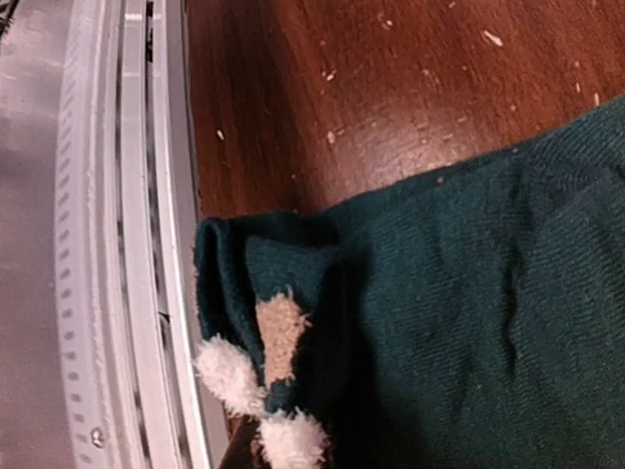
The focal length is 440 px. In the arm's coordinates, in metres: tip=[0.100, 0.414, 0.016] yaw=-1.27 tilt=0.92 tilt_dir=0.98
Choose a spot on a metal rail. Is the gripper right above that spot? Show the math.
Metal rail: at (128, 264)
Where the gripper would land: (318, 412)
Offset right in the picture ≈ -0.097 m
Offset up in the picture ≈ 0.043 m
Picture right, in the arm's axes = (cos(yaw), sin(yaw)) = (cos(-1.27), sin(-1.27)) = (0.296, -0.955)
Picture up, in the arm's axes = (-sin(yaw), cos(yaw)) = (0.955, 0.296)
Move = offset right · picture right + offset up · picture up = -0.097 · (0.296, -0.955) + 0.043 · (0.955, 0.296) = (0.012, 0.105) m
Target = tip + move = (0.100, 0.414) + (0.012, 0.105) = (0.112, 0.519) m
Distance to move = √(0.012² + 0.105²) = 0.106 m
Lined up (within 0.02 m)? 0.106 ≥ 0.02, so no
